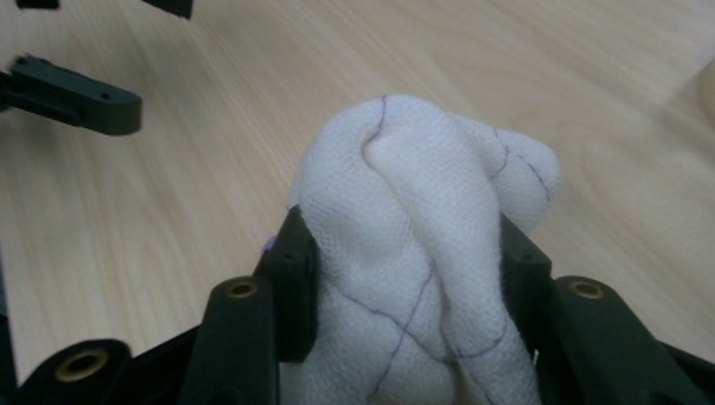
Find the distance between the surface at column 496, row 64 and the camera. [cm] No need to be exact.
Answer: 19 cm
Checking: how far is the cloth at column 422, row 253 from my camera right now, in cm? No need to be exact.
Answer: 8 cm
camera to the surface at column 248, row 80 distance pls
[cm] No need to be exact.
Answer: 21 cm
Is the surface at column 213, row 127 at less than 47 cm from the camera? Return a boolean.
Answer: true
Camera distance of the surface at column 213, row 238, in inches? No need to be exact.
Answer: 7 in
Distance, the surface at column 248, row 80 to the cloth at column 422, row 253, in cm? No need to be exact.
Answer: 17 cm
